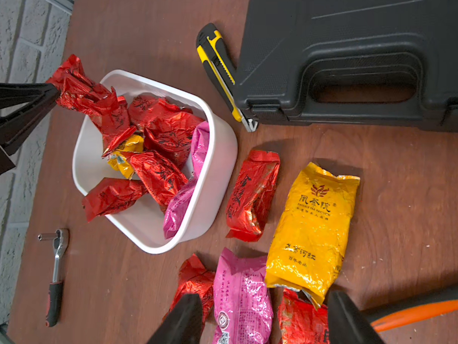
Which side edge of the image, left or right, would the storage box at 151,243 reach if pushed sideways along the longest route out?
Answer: right
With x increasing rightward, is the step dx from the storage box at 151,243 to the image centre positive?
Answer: yes
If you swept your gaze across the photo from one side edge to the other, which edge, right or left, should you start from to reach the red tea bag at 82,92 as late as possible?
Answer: right
